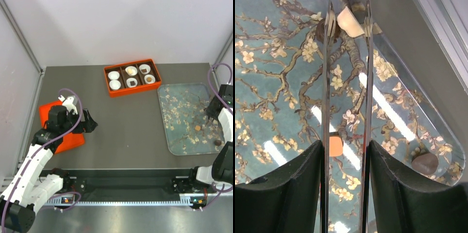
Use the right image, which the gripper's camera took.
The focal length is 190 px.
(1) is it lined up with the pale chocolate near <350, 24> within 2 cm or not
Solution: no
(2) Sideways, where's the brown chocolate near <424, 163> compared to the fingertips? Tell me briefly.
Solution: 9.7 cm to the right or so.
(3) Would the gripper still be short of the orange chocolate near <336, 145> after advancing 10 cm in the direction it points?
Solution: no
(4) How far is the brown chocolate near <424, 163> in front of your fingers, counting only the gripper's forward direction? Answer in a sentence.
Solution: The brown chocolate near <424, 163> is 2.9 cm ahead.
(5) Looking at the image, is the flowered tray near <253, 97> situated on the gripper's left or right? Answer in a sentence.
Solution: For the flowered tray near <253, 97>, it's left.
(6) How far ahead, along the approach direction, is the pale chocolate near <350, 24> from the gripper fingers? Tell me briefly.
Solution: Something like 13.7 cm.
